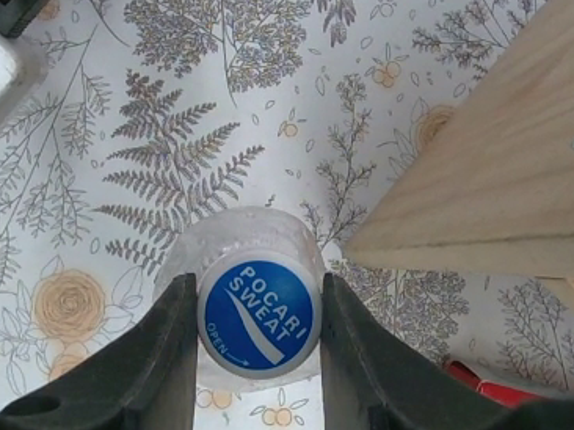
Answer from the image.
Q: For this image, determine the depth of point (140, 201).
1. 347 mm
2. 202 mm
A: 1.
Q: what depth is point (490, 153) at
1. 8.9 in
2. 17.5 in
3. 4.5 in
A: 1.
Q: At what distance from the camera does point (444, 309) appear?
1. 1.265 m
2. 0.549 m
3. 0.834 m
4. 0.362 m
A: 4.
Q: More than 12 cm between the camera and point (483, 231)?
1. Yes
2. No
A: 1.
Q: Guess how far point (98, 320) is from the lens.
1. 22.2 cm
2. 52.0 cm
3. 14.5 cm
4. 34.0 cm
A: 4.
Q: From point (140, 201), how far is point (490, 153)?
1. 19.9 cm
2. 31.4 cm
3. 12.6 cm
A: 1.
